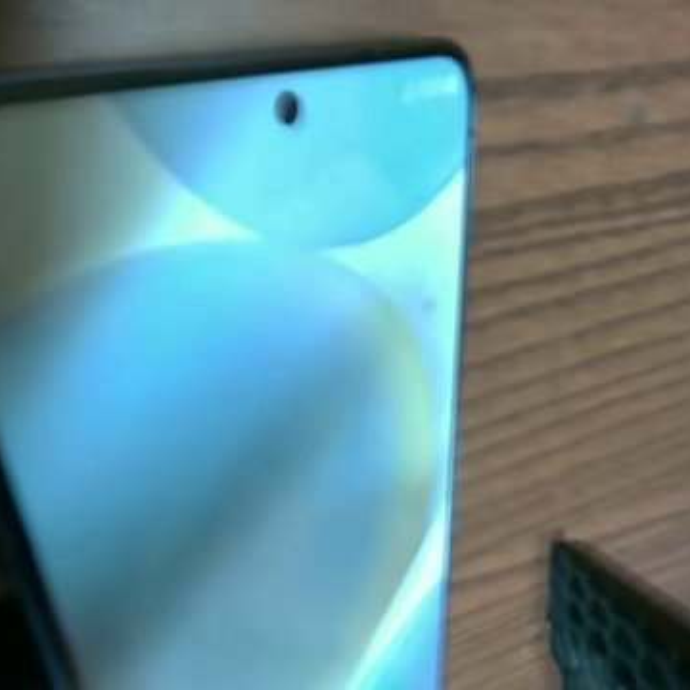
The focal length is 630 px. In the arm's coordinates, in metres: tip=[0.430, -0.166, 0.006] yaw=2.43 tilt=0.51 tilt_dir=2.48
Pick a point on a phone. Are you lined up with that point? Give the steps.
Phone: at (173, 227)
Spot straight below the gripper: (319, 559)
Error right in the image ~ -0.017 m
Error up in the image ~ 0.054 m
Image right, in the arm's axes = (cos(yaw), sin(yaw)) = (cos(2.43), sin(2.43)) = (-0.757, 0.653)
Image up, in the arm's axes = (-sin(yaw), cos(yaw)) = (-0.653, -0.757)
Move = error right * image right + error up * image up = -0.017 * (-0.757, 0.653) + 0.054 * (-0.653, -0.757) = (-0.022, -0.052) m
New position = tip + move = (0.430, -0.166) + (-0.022, -0.052) = (0.408, -0.218) m
Distance to move = sqrt((-0.022)**2 + (-0.052)**2) = 0.056 m
Lined up (within 0.02 m)? 0.056 >= 0.02, so no
